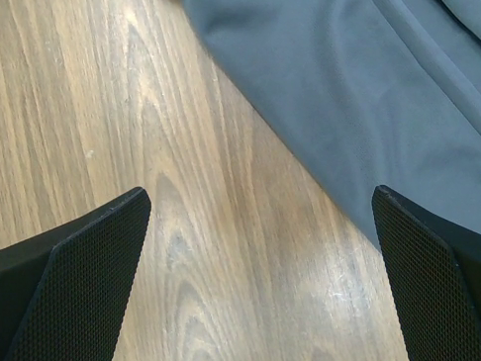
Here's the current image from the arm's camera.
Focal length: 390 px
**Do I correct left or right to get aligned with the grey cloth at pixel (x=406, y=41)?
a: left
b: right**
b

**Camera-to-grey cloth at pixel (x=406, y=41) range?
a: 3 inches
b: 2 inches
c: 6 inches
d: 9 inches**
d

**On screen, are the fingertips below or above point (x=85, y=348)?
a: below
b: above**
b

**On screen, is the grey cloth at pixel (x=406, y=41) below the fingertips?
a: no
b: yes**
a

